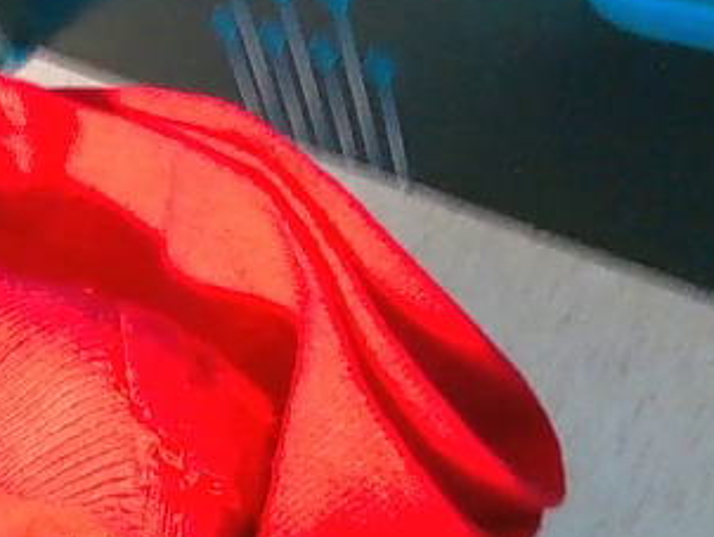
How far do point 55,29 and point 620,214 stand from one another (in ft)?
1.428

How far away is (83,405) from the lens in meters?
0.083

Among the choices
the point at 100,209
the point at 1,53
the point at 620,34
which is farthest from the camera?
the point at 1,53

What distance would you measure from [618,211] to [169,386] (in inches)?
15.20

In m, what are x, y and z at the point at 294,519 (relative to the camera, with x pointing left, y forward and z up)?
(0.005, 0.076, -0.020)

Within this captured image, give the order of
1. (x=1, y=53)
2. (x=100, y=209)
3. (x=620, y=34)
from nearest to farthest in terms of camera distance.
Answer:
1. (x=100, y=209)
2. (x=620, y=34)
3. (x=1, y=53)

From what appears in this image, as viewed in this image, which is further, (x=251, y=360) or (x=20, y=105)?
(x=20, y=105)

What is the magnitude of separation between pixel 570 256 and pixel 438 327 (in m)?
0.403

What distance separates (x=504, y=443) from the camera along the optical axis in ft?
0.290

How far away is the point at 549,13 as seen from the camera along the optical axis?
380 millimetres

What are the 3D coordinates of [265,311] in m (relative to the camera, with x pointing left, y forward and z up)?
(0.009, 0.092, -0.004)

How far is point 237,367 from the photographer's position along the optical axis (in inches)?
3.56

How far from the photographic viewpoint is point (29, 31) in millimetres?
698

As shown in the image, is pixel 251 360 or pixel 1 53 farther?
pixel 1 53

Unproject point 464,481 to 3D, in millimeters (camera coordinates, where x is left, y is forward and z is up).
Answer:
(-9, 81, -18)

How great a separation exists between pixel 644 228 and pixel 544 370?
7.8 cm

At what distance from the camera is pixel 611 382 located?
43.1cm

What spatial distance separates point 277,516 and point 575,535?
0.339m

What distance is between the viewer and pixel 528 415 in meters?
0.089

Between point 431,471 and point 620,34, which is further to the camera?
point 620,34

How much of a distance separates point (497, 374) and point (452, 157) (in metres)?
0.405

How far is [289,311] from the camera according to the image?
9.0cm

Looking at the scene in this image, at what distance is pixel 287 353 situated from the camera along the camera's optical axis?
9.0cm
